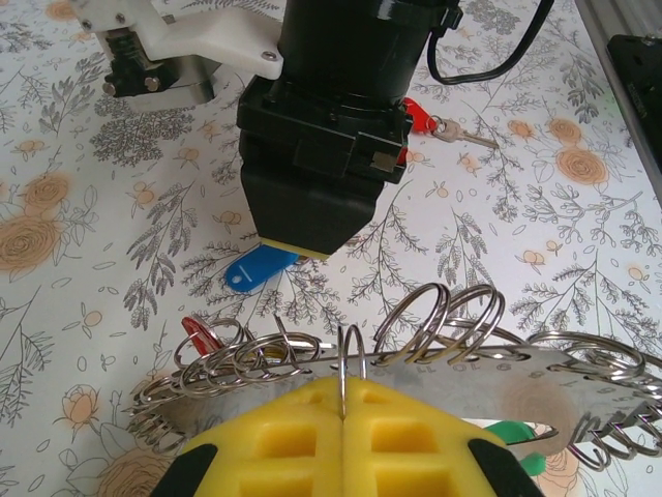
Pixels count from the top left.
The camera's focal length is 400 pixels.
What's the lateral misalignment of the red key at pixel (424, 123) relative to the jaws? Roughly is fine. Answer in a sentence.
Compared with the fingertips, the red key at pixel (424, 123) sits off to the side by 3 inches to the right.
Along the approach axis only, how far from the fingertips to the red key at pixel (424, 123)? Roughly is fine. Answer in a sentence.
The fingertips would come level with the red key at pixel (424, 123) after a forward move of 10 inches.
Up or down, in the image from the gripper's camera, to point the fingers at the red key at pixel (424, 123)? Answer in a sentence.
In the gripper's camera frame, the direction toward the red key at pixel (424, 123) is up.
